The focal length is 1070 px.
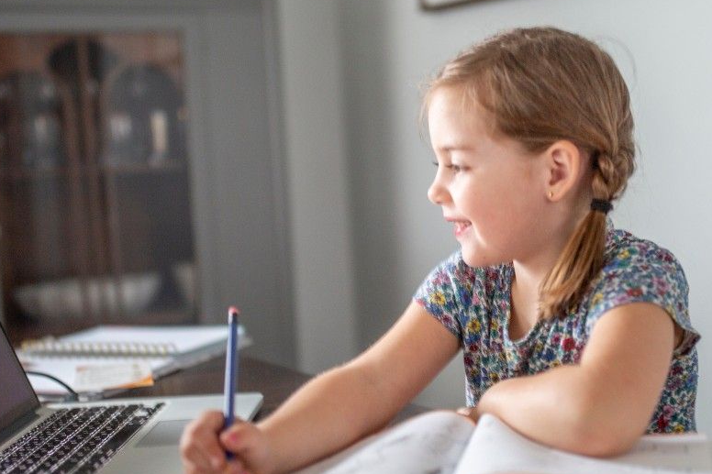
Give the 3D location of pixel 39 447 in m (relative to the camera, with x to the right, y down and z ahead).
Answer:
(-0.30, 0.20, 1.01)

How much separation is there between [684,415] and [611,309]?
9.5 inches

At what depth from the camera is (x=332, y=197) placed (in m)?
3.05

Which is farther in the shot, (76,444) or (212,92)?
(212,92)

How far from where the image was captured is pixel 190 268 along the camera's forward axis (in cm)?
257

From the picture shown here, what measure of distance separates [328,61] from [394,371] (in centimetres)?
201

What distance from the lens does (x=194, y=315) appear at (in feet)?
8.41

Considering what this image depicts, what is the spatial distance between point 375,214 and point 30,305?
975mm

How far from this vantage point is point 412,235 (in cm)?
278

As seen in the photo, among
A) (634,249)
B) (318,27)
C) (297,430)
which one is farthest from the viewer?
(318,27)

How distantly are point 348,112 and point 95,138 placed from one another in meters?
0.80

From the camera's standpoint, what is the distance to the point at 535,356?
3.87 feet

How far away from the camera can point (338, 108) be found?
304cm

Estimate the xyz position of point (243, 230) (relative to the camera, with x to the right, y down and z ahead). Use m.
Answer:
(-0.27, -0.02, 2.57)

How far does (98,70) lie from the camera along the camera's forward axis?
2461mm

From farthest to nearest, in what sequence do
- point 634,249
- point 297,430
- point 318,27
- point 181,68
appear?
point 318,27
point 181,68
point 634,249
point 297,430

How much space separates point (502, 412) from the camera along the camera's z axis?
36.6 inches

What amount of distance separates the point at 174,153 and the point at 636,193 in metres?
1.08

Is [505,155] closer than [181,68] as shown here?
Yes

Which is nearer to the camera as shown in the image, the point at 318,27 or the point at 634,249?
the point at 634,249

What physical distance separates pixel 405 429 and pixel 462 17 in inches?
70.7

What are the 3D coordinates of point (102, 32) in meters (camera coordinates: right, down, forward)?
(-0.57, -0.46, 2.44)

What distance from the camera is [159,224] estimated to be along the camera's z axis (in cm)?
254
